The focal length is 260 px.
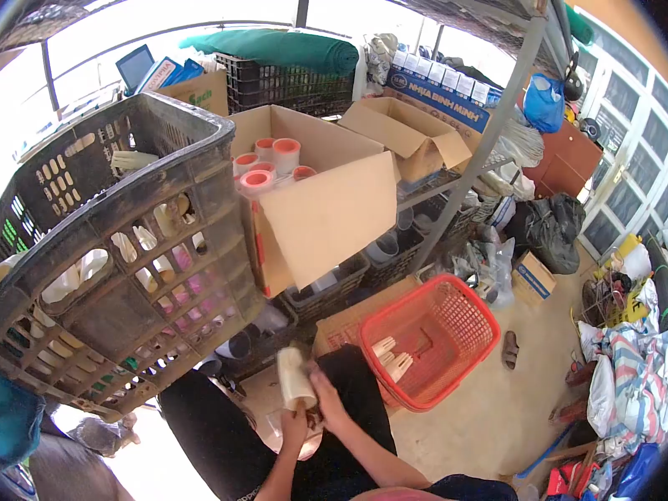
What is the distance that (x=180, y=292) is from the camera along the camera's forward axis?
0.236 meters

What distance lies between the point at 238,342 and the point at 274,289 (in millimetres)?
457

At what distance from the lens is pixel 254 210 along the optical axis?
264 mm

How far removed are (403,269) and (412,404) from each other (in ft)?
2.756

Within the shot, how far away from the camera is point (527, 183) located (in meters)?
1.535

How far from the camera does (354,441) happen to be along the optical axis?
42.3 cm

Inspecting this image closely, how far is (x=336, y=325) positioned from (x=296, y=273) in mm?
661

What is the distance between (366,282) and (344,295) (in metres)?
0.122

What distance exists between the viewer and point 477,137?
646 millimetres

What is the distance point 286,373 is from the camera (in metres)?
0.528

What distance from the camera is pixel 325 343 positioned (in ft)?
2.771

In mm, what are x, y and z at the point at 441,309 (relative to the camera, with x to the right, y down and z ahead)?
(419, 230, 928)

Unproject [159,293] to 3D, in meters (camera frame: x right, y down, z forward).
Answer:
(-0.162, 0.041, 0.200)

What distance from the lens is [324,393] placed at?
0.482 meters

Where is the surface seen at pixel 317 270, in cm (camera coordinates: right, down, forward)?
(-1.9, 2.4, 30.7)

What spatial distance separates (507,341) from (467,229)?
762 millimetres

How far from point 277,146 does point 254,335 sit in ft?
1.968

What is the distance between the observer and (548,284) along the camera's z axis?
1271 millimetres
